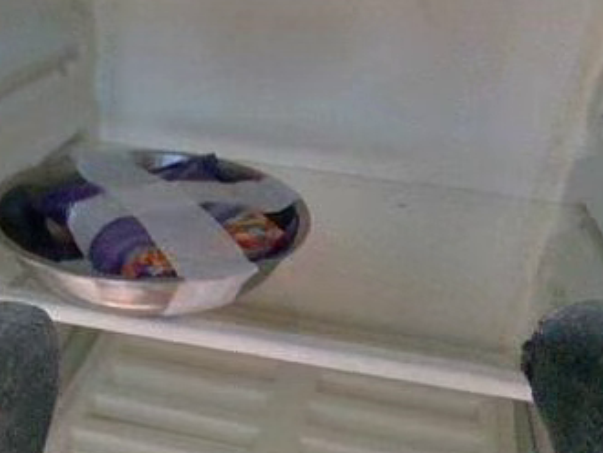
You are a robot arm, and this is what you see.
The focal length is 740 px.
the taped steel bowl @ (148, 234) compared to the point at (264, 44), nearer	taped steel bowl @ (148, 234)
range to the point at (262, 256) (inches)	13.6
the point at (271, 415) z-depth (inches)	20.7
